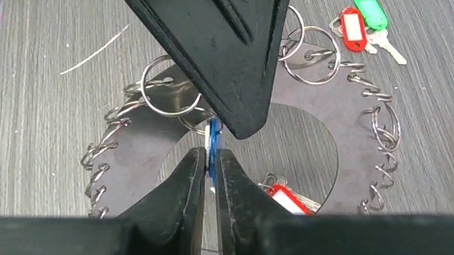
**Quick one: is the gripper right or left of the red-tagged key located at (352, 24) in the frame?**
left

**What's the sideways direction that gets the gripper clear of the green-tagged key located at (370, 9)?**
left

